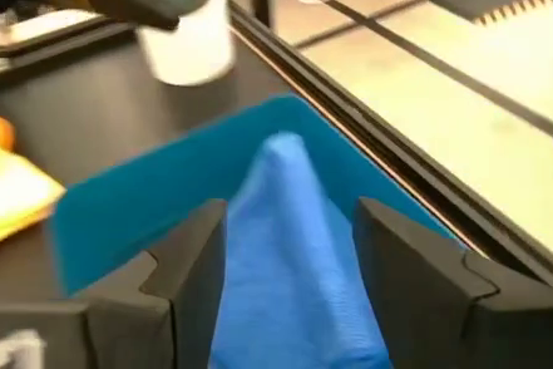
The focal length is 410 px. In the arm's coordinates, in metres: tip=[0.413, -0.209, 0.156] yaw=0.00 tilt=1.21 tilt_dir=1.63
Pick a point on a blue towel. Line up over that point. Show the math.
Blue towel: pixel (286, 245)
Going straight down, the gripper lands: below the picture
Offset right in the picture ~ -0.007 m
Offset up in the picture ~ 0.083 m
Picture right, in the arm's axes = (cos(yaw), sin(yaw)) = (cos(0.00), sin(0.00)) = (1.000, 0.000)
Picture up, in the arm's axes = (-sin(yaw), cos(yaw)) = (0.000, 1.000)
Move = offset right * picture right + offset up * picture up = -0.007 * (1.000, 0.000) + 0.083 * (0.000, 1.000) = (-0.007, 0.083) m
Target = tip + move = (0.413, -0.209) + (-0.007, 0.083) = (0.406, -0.126) m
Length of the move = sqrt((-0.007)**2 + 0.083**2) = 0.083 m
Already lined up (within 0.02 m)? 0.083 >= 0.02, so no
